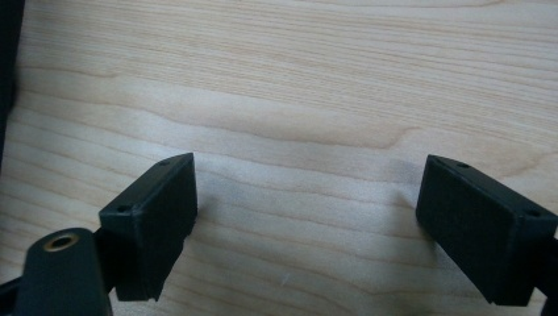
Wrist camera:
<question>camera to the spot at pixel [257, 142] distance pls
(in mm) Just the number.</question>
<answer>115</answer>
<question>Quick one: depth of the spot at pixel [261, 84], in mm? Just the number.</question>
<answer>130</answer>
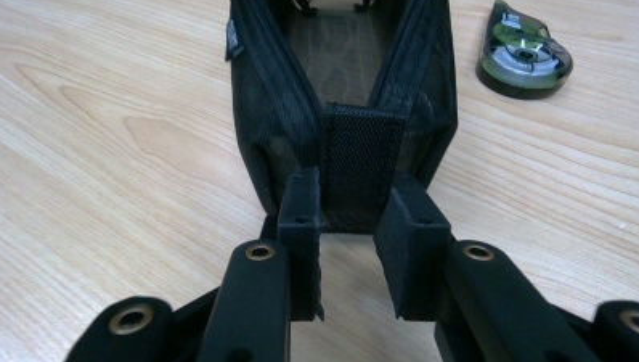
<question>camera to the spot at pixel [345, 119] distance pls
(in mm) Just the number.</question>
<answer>80</answer>
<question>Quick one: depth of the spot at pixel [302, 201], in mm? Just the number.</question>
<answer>81</answer>
